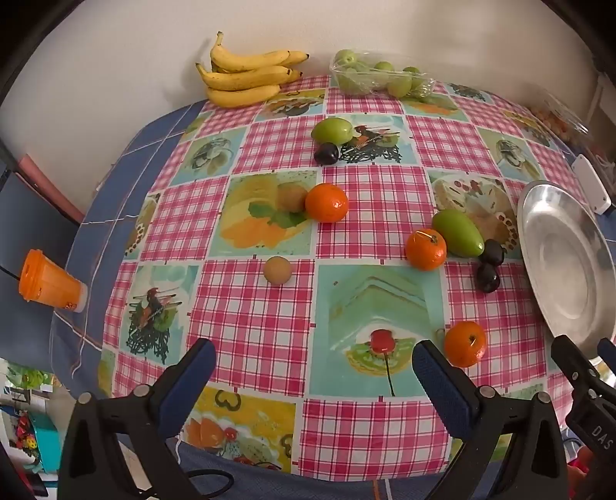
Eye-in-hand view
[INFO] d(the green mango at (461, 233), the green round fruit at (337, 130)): 188 millimeters
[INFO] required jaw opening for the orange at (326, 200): 40 millimeters
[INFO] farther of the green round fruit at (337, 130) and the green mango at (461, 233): the green round fruit
